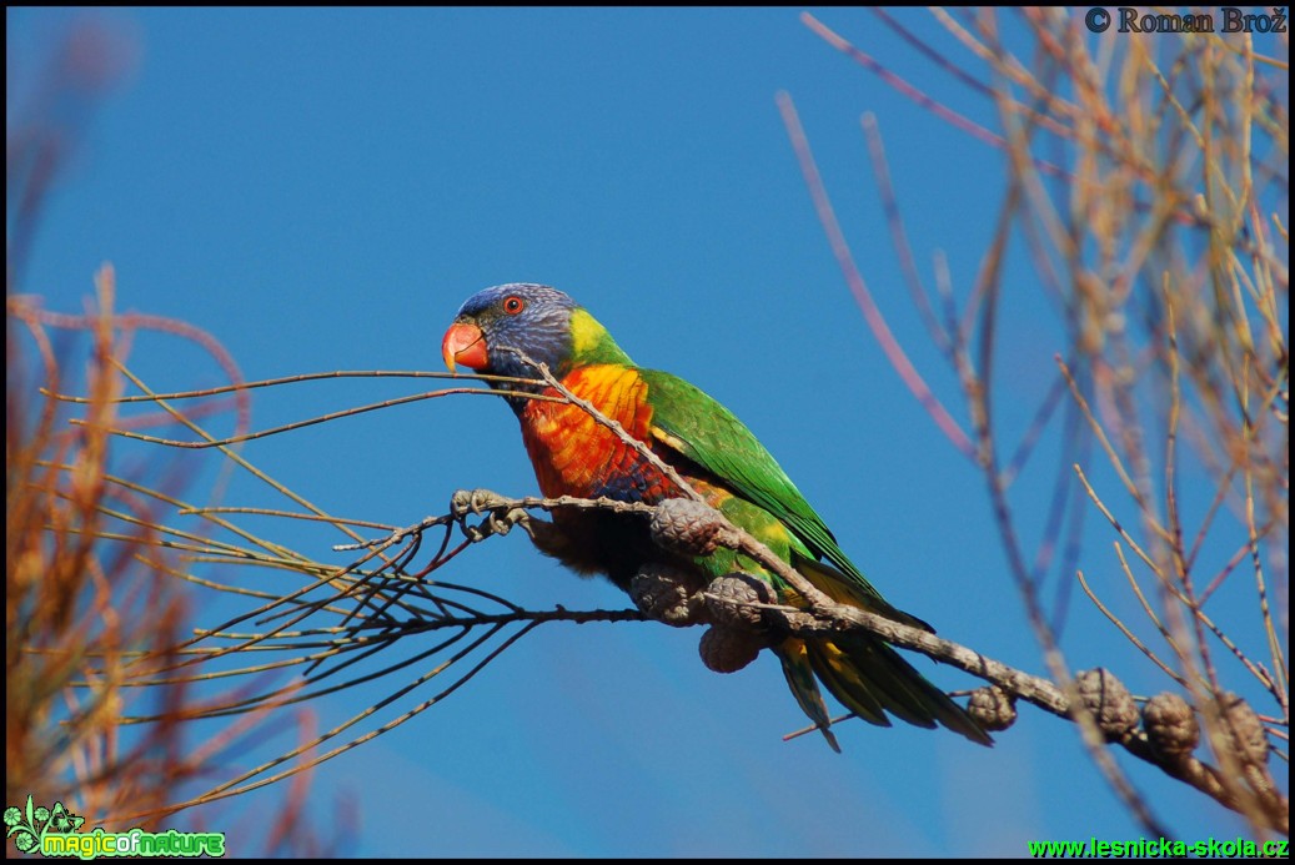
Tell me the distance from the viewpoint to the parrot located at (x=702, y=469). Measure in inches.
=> 21.2
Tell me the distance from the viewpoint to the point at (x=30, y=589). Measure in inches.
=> 12.3
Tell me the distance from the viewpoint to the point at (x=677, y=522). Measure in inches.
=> 17.8
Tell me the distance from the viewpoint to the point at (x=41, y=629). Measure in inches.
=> 12.4
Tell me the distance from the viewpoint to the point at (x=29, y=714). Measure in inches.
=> 12.3
